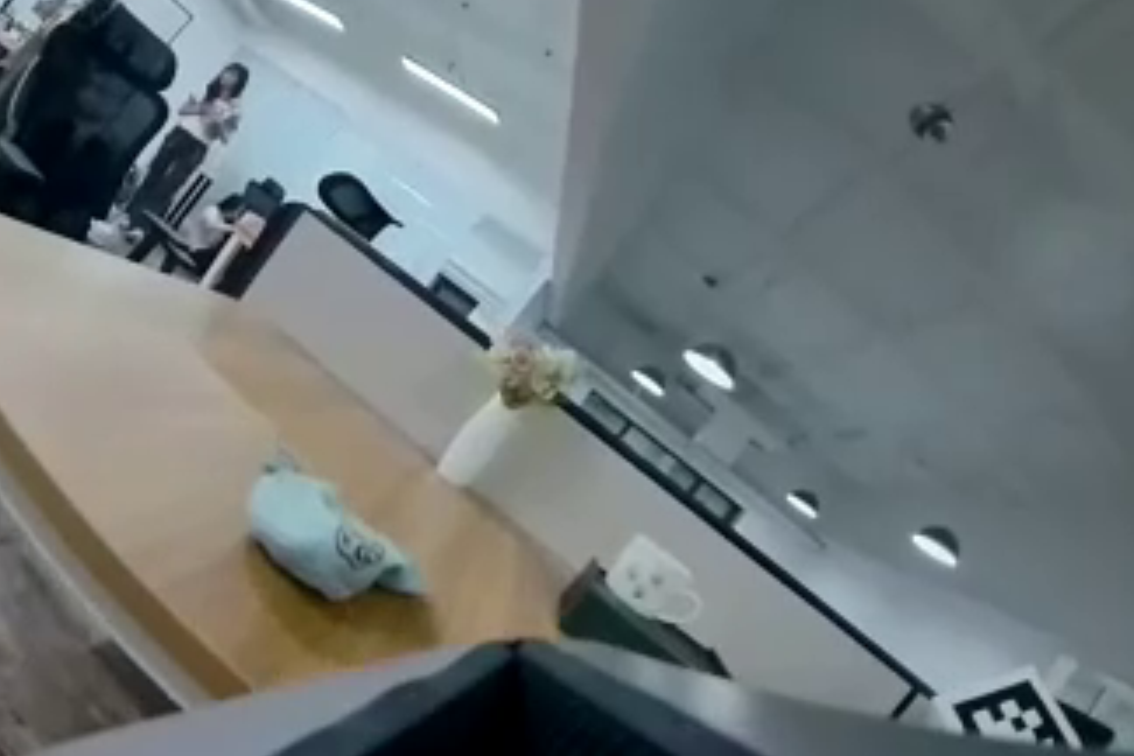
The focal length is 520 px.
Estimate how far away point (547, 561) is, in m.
0.897
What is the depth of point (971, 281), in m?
2.886
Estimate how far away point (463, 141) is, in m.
5.481
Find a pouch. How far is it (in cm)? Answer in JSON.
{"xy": [330, 533], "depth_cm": 34.2}
